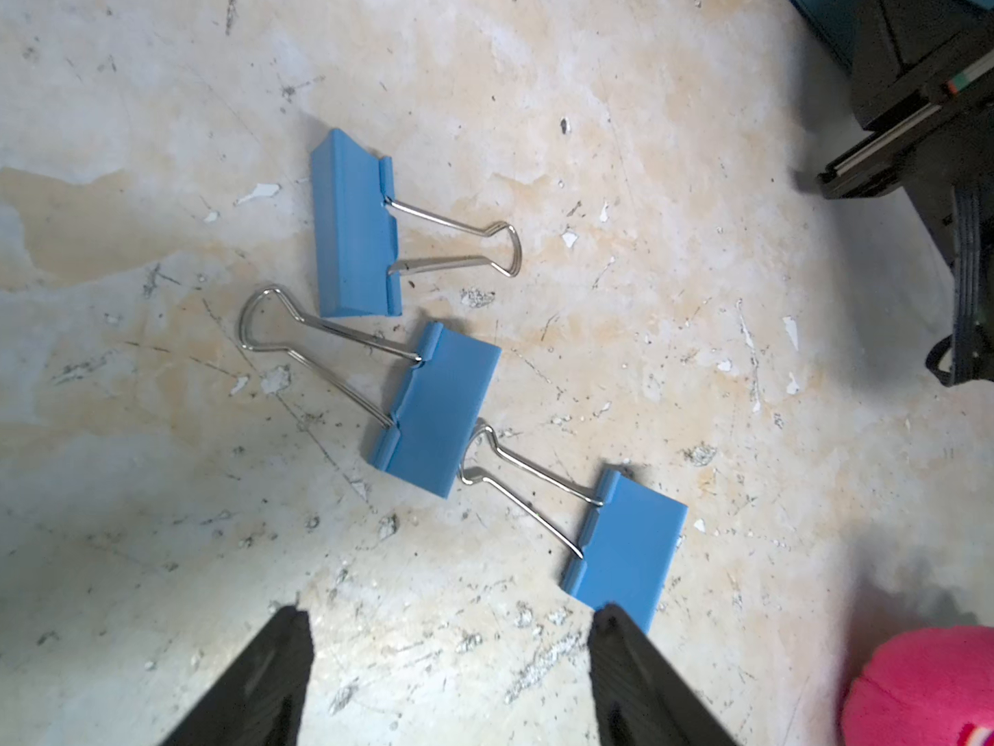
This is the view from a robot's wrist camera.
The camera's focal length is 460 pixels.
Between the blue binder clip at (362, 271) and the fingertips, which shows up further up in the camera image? the blue binder clip at (362, 271)
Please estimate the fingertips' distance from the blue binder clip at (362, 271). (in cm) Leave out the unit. 9.6
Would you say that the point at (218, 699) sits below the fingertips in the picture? yes
